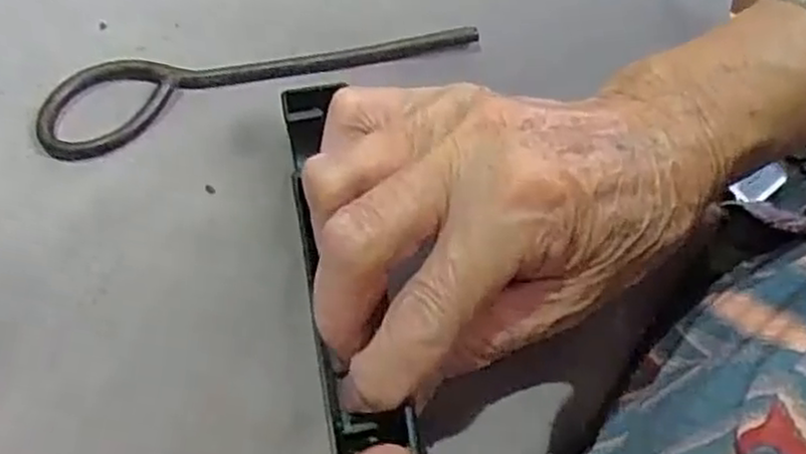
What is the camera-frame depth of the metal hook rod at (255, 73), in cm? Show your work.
Edges: (49, 156), (475, 28)
Physical span across the view ≈ 18.1 cm
Span in pixels = √((475 - 49)² + (156 - 28)²) = 445 px
Focal length ≈ 780 px
Distance = focal length · physical span / span in pixels = 780 · 18.1 / 445 = 31.7 cm
